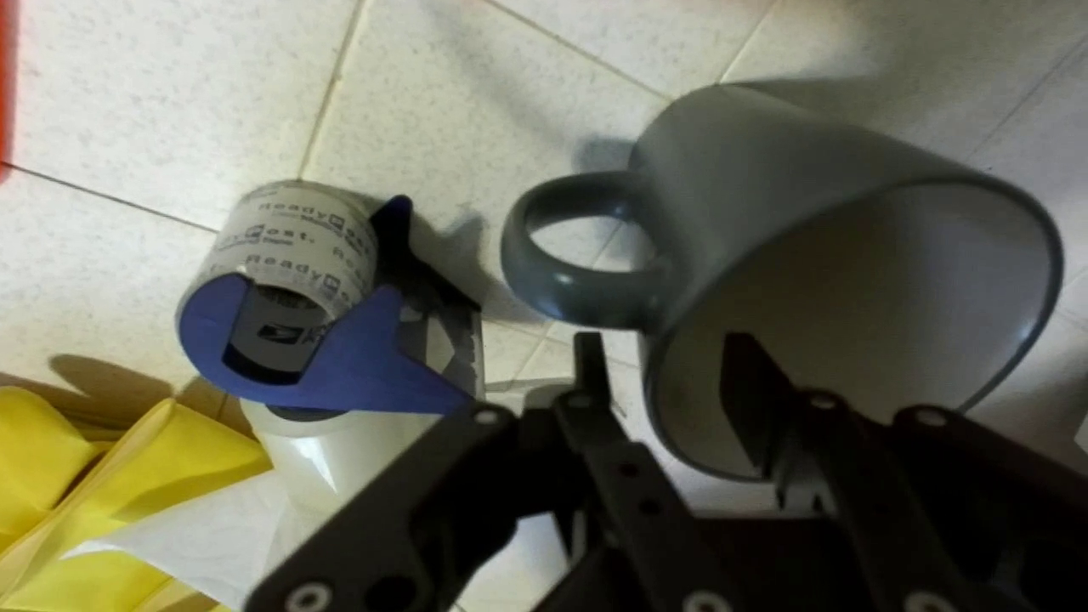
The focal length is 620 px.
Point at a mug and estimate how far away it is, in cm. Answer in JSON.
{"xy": [855, 283], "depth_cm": 18.8}
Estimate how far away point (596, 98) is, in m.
0.201
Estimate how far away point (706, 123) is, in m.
0.175
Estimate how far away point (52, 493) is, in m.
0.225
